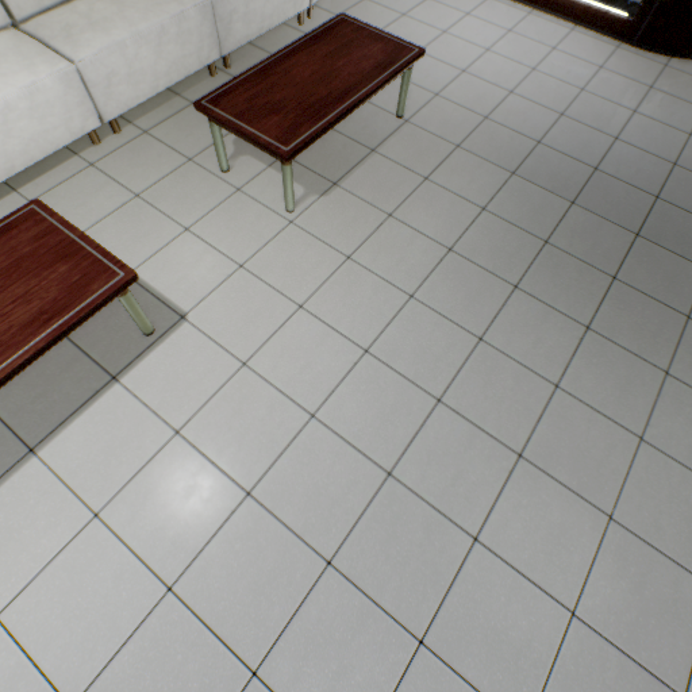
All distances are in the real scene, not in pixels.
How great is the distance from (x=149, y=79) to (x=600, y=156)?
3646mm

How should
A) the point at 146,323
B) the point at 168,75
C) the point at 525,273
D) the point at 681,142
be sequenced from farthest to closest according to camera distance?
the point at 681,142
the point at 168,75
the point at 525,273
the point at 146,323

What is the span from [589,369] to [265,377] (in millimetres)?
1909

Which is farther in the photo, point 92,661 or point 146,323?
point 146,323

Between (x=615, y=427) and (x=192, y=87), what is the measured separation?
161 inches

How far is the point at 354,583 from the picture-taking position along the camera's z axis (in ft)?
6.57

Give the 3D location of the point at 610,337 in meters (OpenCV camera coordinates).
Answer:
(1.64, -0.06, 2.69)

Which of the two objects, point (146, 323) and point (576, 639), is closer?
point (576, 639)

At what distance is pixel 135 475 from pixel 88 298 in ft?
2.92

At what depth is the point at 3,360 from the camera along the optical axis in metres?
1.84

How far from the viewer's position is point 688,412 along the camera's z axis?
2.48 m

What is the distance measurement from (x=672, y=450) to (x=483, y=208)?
1924 mm

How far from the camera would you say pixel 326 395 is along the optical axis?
2415 mm

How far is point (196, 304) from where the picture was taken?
2642 millimetres

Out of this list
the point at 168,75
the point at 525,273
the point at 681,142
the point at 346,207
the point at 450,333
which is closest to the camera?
the point at 450,333

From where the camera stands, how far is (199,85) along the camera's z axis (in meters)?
3.68

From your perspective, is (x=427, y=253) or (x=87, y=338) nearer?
(x=87, y=338)

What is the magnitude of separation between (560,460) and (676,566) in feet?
2.18

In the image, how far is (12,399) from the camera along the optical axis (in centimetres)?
231

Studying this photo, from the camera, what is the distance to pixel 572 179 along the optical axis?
3367 mm

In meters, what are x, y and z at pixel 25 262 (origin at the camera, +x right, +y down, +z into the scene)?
(-1.55, -0.41, 2.07)

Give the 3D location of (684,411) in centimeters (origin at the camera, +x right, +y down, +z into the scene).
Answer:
(193, 37, 249)

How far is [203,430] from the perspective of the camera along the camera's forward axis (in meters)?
2.29
